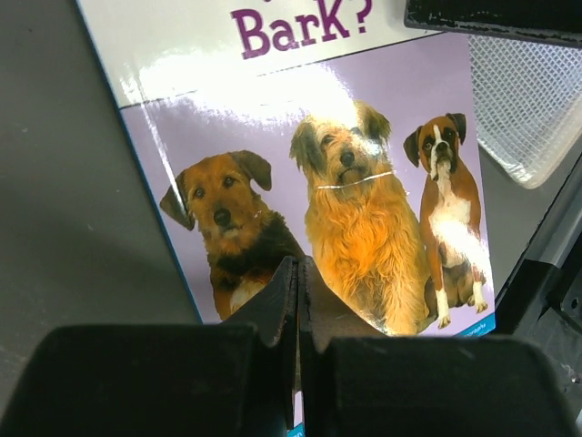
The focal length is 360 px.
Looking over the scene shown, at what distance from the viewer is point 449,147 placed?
0.17 metres

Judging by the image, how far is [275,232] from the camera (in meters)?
0.15

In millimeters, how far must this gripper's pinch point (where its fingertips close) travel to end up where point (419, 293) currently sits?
72

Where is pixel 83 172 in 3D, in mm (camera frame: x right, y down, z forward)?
(-71, -16, 118)

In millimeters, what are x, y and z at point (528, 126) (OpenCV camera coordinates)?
(125, -50, 189)

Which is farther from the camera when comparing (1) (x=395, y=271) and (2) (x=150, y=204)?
(1) (x=395, y=271)

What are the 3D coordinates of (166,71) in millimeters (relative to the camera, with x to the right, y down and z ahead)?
(-44, -50, 120)

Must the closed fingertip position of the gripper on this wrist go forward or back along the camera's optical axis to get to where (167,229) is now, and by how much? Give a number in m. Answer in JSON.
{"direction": "back", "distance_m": 0.019}

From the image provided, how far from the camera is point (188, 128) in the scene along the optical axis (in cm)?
12.6

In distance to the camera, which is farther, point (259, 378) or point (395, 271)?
point (395, 271)

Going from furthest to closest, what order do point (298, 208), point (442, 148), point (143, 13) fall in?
point (442, 148)
point (298, 208)
point (143, 13)

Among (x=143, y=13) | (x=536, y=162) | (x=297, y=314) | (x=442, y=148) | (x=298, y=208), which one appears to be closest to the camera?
(x=297, y=314)

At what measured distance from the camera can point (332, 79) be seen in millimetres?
143

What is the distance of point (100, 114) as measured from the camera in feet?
0.39

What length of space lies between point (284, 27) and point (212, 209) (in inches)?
2.88

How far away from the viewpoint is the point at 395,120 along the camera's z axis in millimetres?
157

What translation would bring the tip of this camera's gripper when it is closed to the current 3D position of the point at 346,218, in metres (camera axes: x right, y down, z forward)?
(0.022, -0.020, 0.008)

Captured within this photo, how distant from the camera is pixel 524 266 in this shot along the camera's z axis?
0.764ft

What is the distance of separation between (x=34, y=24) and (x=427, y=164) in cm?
15.8

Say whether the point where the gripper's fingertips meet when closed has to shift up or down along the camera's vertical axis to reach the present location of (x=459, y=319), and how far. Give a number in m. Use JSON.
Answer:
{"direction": "down", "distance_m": 0.036}

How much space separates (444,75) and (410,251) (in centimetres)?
8.4

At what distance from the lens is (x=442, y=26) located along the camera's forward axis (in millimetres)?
128

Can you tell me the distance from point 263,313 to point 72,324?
0.271 feet

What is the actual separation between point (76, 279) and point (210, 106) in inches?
3.04

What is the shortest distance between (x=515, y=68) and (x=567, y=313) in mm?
167

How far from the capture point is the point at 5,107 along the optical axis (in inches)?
4.22

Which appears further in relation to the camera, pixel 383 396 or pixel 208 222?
pixel 208 222
